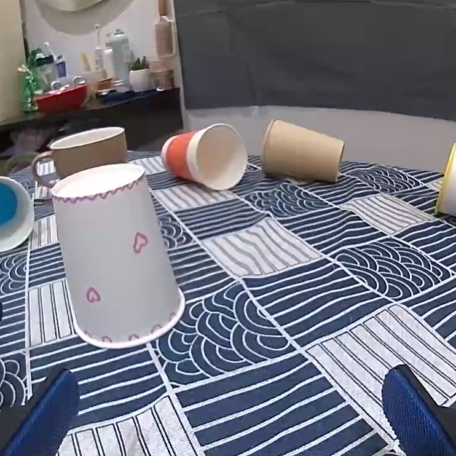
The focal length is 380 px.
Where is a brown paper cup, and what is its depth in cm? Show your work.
Pixel: (300, 153)
Endpoints: (263, 145), (340, 160)
Apparent size = √((340 - 263)² + (160 - 145)²) = 78 px
Real size ≈ 9.0 cm
Distance from the camera = focal length · real size / apparent size = 380 · 9.0 / 78 = 43.8 cm
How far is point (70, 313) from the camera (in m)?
0.247
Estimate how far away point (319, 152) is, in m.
0.406
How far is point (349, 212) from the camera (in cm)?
34.9
